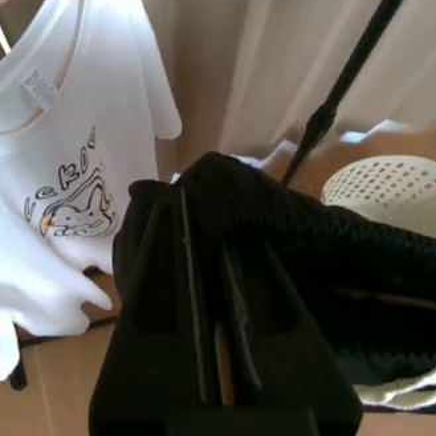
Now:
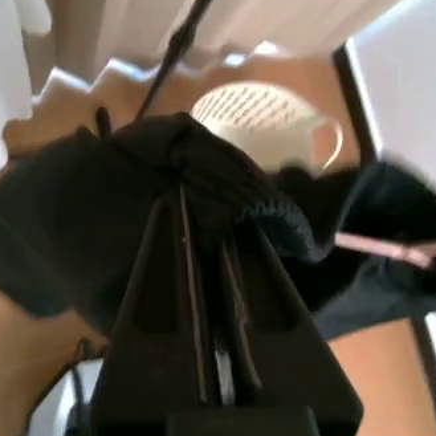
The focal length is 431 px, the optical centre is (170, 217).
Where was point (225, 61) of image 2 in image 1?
[343, 140]
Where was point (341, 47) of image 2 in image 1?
out of view
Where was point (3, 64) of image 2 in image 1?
[138, 171]
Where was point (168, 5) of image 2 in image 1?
[286, 96]
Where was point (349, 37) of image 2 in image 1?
out of view
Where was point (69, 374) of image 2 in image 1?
out of view
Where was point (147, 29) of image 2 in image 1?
[265, 121]
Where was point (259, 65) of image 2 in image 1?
[383, 139]
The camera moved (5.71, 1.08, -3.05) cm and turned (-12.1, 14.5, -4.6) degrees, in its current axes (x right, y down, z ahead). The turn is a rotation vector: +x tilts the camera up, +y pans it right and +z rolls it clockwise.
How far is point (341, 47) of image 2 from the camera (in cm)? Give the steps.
Match in image 1: out of view, so can't triangulate
Depth by eye: about 151.5 cm
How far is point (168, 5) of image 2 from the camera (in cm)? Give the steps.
Match in image 1: (286, 96)
Lens distortion: small
Without the rotation = (286, 96) rotated by (12.1, -14.5, 4.6) degrees = (192, 3)
Disparity in x = 192 - 168 = 24 px
Pixels from centre = 192 - 170 = 22 px
Depth = (focal length * move right - pixels from centre * move ahead) / disparity = (431 * 5.71 - 22 * (-3.05)) / 24 = (2461.01 - (-67.1)) / 24 = 2528.11 / 24 = 105.3 cm
